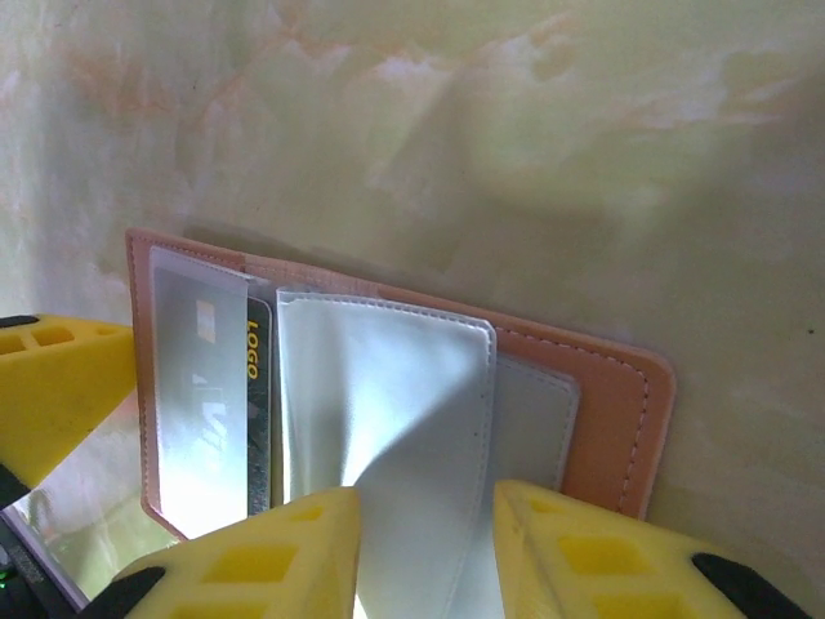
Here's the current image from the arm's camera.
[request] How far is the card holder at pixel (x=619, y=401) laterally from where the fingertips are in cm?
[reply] 3 right
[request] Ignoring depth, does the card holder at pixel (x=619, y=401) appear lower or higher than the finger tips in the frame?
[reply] higher
